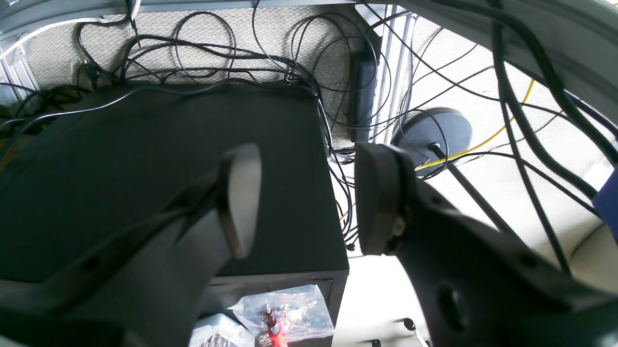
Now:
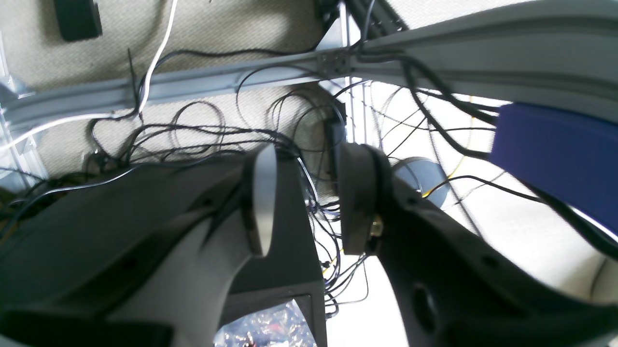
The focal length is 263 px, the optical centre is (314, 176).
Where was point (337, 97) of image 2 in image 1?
[374, 28]
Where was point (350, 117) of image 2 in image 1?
[383, 56]
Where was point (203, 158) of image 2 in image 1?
[210, 85]
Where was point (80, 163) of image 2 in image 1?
[70, 74]
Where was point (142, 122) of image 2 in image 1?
[135, 31]
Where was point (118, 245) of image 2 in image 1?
[126, 196]
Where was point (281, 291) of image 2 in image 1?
[304, 275]
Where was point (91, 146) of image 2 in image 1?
[79, 55]
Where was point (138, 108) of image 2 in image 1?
[130, 15]
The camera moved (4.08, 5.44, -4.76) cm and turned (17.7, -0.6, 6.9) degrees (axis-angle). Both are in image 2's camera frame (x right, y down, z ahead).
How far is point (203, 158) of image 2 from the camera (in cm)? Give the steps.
In image 1: (210, 85)
Lens distortion: small
Without the rotation = (210, 85) rotated by (-17.7, 0.6, -6.9) degrees = (213, 182)
Shift in y = 182 - 158 = 24 px
Pixels from centre = 182 - 176 = 6 px
Depth = (focal length * move down - pixels from centre * move ahead) / shift = (263 * 5.44 - 6 * (-4.76)) / 24 = (1430.72 - (-28.56)) / 24 = 1459.28 / 24 = 60.8 cm
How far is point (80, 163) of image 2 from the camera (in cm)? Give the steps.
In image 1: (70, 74)
Lens distortion: small
Without the rotation = (70, 74) rotated by (-17.7, 0.6, -6.9) degrees = (82, 188)
Shift in y = 188 - 163 = 25 px
Pixels from centre = 188 - 176 = 12 px
Depth = (focal length * move down - pixels from centre * move ahead) / shift = (263 * 5.44 - 12 * (-4.76)) / 25 = (1430.72 - (-57.12)) / 25 = 1487.84 / 25 = 59.5 cm
